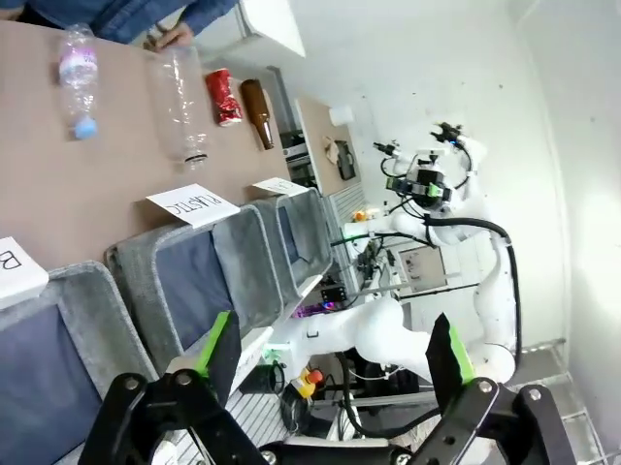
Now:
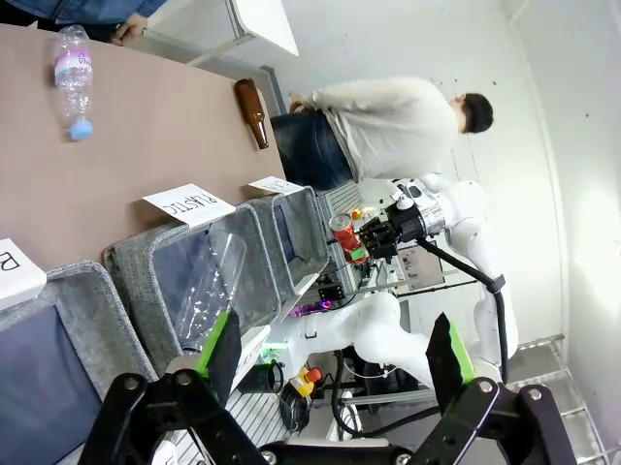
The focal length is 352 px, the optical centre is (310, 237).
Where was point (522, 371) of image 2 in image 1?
[523, 374]
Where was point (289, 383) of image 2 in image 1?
[290, 384]
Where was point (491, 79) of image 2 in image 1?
[497, 82]
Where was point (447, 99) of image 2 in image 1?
[453, 103]
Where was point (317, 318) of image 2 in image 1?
[319, 319]
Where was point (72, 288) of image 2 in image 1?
[74, 287]
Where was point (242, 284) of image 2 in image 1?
[244, 285]
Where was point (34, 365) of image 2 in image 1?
[35, 364]
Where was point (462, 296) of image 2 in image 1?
[464, 299]
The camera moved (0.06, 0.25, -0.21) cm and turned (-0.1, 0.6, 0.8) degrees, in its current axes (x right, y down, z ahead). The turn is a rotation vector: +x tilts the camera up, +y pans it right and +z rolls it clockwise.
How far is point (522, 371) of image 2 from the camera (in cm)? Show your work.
Same point in image 1: (523, 374)
Lens distortion: too large to triangulate
Depth ≈ 311.1 cm
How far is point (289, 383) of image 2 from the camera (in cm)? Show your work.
Same point in image 1: (290, 384)
Lens distortion: too large to triangulate
Depth ≈ 104.7 cm
